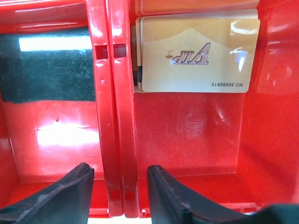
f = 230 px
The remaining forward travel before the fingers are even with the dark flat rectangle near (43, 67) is 8.0 cm.
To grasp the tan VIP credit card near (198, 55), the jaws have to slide right.
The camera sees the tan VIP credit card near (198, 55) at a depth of 17.1 cm.
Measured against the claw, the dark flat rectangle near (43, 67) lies left.
